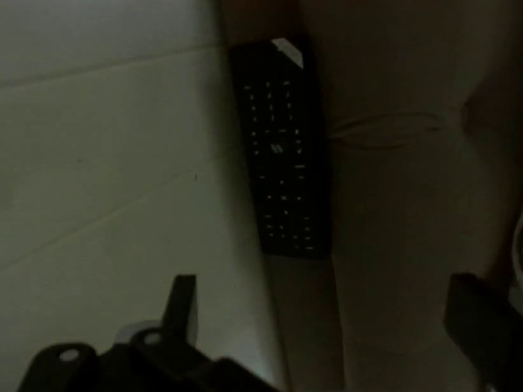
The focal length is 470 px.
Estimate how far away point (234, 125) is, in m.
0.390
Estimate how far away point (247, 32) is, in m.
0.339
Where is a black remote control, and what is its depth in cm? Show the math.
Location: (275, 78)
Opposite edges: (269, 40), (304, 257)
Span in the image = sqrt((304 - 269)^2 + (257 - 40)^2) = 220 px
Real span: about 15.8 cm
Distance = focal length * real span / span in the image = 470 * 15.8 / 220 = 33.8 cm
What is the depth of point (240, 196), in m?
0.406
